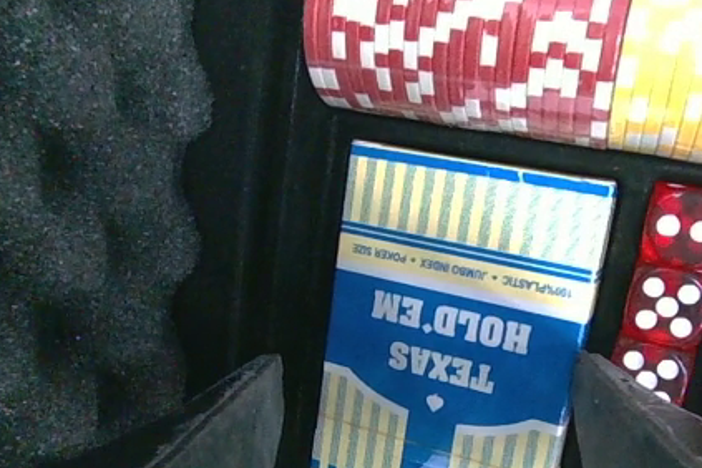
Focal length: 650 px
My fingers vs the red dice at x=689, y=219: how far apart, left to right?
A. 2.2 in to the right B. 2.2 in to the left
A
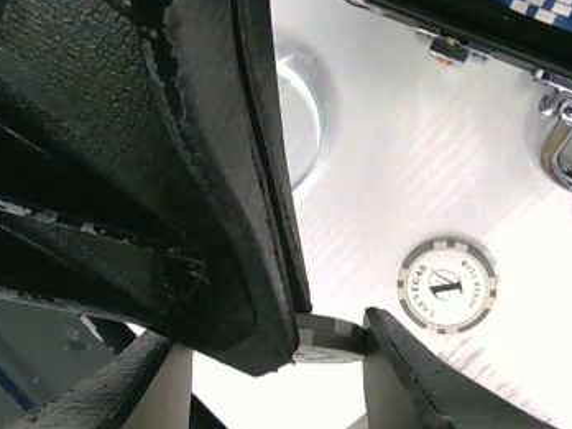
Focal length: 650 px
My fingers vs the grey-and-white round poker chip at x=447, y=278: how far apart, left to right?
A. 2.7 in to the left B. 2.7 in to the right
B
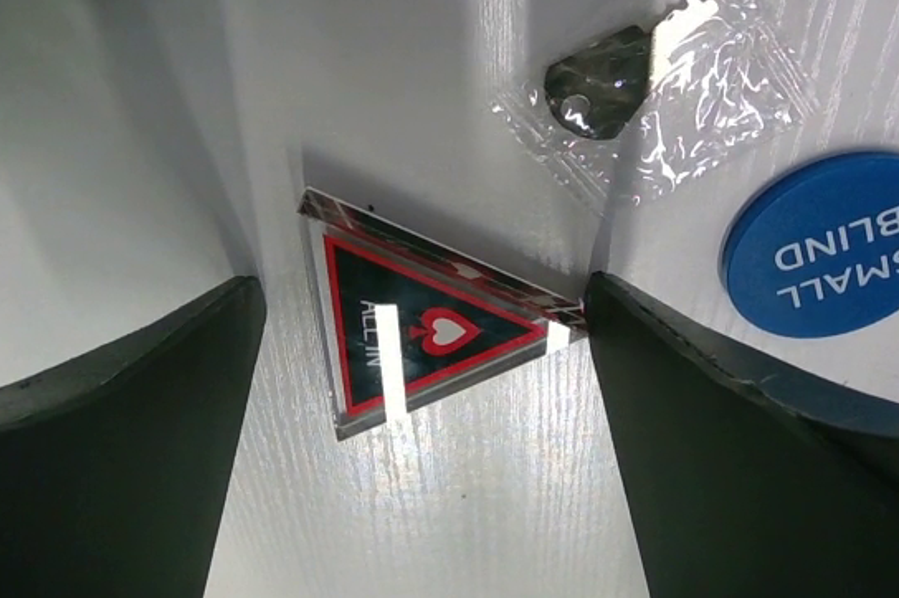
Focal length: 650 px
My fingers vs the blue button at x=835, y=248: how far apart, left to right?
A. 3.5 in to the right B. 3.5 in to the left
A
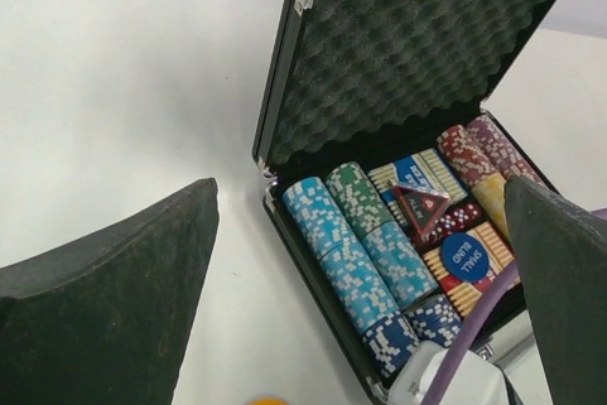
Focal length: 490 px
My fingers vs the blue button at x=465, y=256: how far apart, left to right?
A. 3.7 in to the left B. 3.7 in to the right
B
